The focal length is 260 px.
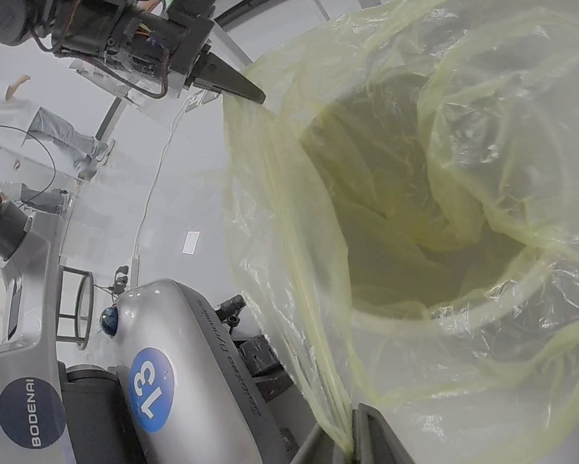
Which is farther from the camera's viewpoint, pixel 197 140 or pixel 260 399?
pixel 197 140

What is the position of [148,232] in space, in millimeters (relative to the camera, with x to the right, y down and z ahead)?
(-557, -12, 989)

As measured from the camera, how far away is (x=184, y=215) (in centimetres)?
84.3

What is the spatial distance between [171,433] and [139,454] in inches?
2.85

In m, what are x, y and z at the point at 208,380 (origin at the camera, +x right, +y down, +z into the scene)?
(-0.089, 0.147, 0.237)

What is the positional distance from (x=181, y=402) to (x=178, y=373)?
0.102 feet

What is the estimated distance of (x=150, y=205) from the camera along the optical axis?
105.7 centimetres

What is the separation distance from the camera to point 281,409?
1.352ft

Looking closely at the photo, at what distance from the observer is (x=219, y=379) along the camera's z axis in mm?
241

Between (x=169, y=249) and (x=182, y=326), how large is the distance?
622 millimetres

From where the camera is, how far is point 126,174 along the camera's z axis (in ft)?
4.826

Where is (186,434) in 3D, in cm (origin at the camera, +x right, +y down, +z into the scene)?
(-11.5, 19.4, 20.8)

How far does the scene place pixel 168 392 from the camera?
236 millimetres

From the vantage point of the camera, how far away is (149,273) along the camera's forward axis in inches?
34.87

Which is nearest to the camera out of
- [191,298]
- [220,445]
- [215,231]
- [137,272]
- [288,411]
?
[220,445]

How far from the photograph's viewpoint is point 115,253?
1181mm

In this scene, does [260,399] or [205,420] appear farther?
[260,399]

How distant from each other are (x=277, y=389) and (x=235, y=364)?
13.9 cm

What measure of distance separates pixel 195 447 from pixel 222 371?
0.084m

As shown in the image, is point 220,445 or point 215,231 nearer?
point 220,445

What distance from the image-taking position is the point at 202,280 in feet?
2.215

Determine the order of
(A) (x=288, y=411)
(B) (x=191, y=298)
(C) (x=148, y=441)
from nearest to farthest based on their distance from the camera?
(C) (x=148, y=441) → (B) (x=191, y=298) → (A) (x=288, y=411)

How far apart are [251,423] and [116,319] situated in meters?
0.245
